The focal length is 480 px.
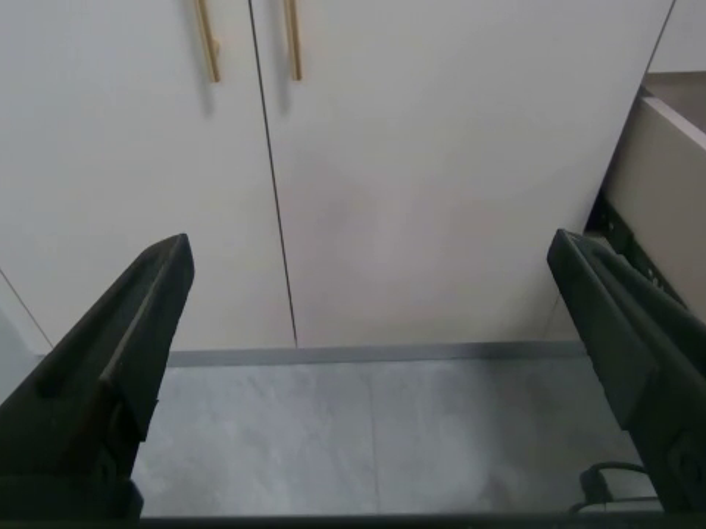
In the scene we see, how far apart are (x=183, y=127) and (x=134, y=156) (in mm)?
71

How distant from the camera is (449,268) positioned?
26.26 inches

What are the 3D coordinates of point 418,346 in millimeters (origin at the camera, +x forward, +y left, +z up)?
(831, -112, -141)

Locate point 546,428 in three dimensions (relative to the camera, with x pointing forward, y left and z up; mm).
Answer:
(780, -314, -267)

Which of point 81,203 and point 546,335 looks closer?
point 81,203

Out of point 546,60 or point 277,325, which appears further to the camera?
point 277,325

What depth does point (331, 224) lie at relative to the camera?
0.604 meters

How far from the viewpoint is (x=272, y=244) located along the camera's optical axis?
0.619m

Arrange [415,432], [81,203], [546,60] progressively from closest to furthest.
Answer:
[546,60] → [81,203] → [415,432]

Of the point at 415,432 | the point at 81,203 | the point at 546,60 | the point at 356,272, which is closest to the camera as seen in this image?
the point at 546,60

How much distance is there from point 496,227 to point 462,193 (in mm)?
75

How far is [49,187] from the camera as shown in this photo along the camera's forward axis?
546 mm

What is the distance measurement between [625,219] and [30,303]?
2.607 ft

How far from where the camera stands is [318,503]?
0.694 meters

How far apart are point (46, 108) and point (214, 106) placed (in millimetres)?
175

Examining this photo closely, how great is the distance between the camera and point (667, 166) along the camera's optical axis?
1.683 ft

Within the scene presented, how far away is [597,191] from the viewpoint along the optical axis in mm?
636

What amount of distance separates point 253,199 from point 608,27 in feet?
1.341

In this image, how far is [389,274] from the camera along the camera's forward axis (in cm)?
66.9

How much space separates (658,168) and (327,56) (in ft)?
1.233

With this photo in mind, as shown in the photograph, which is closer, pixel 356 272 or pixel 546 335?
pixel 356 272

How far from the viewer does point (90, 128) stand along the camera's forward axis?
502 millimetres

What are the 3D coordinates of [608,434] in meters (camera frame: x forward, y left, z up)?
(0.776, -0.412, -0.275)
